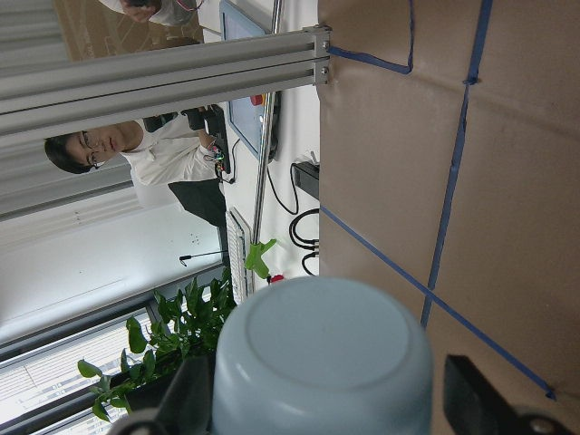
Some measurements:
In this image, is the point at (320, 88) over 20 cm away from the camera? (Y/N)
Y
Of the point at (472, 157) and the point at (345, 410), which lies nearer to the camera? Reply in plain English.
It's the point at (345, 410).
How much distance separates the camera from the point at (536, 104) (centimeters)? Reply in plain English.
Maybe 33 cm.
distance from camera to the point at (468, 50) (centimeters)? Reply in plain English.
I'd estimate 36 cm.
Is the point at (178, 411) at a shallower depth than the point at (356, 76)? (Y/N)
Y
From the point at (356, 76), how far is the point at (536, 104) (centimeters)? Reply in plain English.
Straight line: 22 cm.
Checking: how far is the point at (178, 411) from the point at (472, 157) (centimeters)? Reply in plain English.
Around 36 cm, point to point.
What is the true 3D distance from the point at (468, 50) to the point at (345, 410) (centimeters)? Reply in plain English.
Somewhere around 35 cm.
